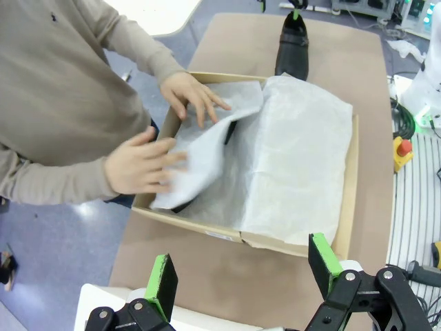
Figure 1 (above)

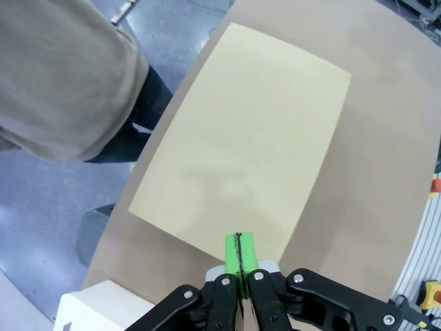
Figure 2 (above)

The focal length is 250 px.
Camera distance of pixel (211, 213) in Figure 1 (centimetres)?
47.7 cm
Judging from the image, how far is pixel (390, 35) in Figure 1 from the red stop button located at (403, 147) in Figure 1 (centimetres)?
213.5 cm
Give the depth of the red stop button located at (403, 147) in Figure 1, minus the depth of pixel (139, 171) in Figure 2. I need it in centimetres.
11.9 cm
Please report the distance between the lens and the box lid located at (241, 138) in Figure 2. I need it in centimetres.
33.4 cm
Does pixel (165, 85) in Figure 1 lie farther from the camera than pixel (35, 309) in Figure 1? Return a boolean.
False
